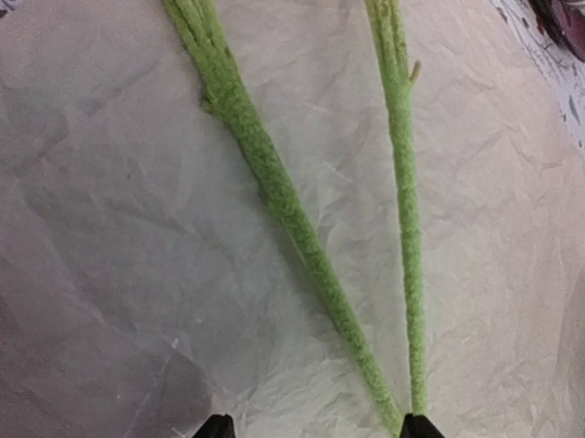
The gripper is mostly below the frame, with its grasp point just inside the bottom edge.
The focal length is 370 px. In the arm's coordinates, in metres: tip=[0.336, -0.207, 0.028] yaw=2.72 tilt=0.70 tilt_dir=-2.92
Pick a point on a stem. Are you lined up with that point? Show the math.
Stem: pixel (398, 79)
Going straight down, the gripper lands at: (281, 404)
Offset right in the image ≈ 0.032 m
Offset up in the image ≈ 0.104 m
Image right, in the arm's axes = (cos(yaw), sin(yaw)) = (cos(2.72), sin(2.72)) = (-0.912, 0.409)
Image up, in the arm's axes = (-sin(yaw), cos(yaw)) = (-0.409, -0.912)
Move = offset right * image right + offset up * image up = 0.032 * (-0.912, 0.409) + 0.104 * (-0.409, -0.912) = (-0.072, -0.082) m
Goal = tip + move = (0.336, -0.207) + (-0.072, -0.082) = (0.264, -0.289) m
Length of the move = sqrt((-0.072)^2 + (-0.082)^2) = 0.109 m
Lined up (within 0.02 m)? 0.109 >= 0.02, so no
